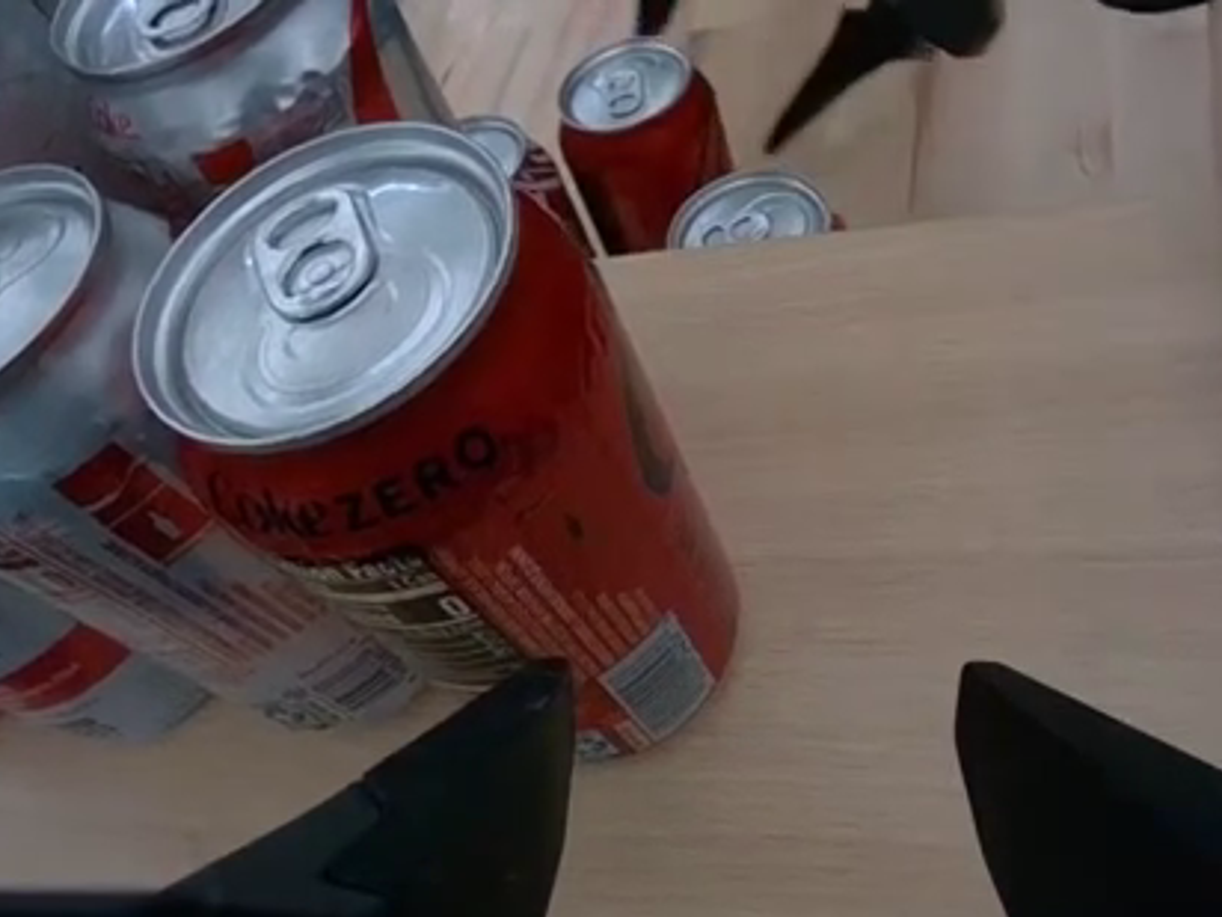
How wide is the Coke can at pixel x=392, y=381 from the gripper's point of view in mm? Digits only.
54
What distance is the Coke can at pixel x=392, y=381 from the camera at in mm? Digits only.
108
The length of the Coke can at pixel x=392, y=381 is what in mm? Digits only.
122
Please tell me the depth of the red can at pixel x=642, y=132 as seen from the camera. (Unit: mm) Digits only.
354
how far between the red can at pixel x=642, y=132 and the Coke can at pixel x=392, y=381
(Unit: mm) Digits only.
280
